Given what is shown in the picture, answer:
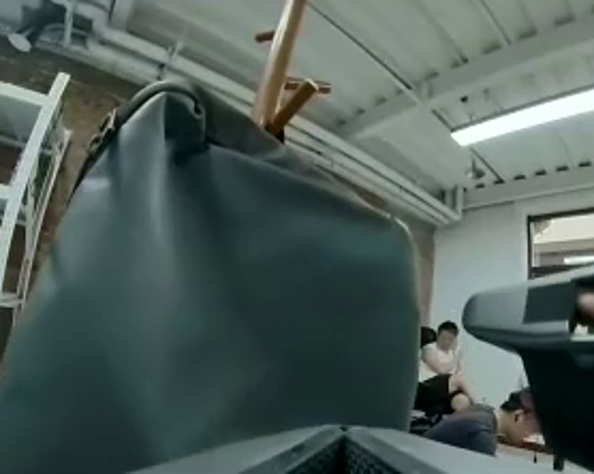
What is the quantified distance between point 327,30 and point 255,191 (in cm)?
210.8

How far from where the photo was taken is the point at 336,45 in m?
1.975

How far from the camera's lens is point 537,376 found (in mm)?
122

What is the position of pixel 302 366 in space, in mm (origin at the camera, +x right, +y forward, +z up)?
(2, 169, -71)

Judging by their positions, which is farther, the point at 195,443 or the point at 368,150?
the point at 368,150

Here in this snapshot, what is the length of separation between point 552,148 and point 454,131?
1.278 metres

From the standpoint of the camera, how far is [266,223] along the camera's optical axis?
19.2 centimetres

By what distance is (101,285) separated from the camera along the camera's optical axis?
116 mm

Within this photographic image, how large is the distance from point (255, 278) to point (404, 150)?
3.146 meters

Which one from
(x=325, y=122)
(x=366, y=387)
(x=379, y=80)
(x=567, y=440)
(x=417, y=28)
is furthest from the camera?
(x=325, y=122)

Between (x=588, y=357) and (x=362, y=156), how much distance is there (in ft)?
8.630

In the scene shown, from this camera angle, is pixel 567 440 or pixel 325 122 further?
pixel 325 122

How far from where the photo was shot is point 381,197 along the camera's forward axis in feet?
10.773

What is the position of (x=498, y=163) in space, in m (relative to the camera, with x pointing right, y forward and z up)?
(1.994, 2.847, 0.788)

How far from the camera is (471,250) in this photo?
3414mm

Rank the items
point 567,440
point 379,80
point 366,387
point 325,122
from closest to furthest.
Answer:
point 567,440 → point 366,387 → point 379,80 → point 325,122

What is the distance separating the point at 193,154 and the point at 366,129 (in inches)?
100.07

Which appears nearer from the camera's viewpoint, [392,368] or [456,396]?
[392,368]

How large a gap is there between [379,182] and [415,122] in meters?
0.654

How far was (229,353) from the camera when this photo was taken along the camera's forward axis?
0.480 ft

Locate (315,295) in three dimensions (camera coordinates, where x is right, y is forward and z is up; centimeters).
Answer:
(1.1, 18.9, -3.5)

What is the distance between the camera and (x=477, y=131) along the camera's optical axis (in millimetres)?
1947

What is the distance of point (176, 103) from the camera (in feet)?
0.559
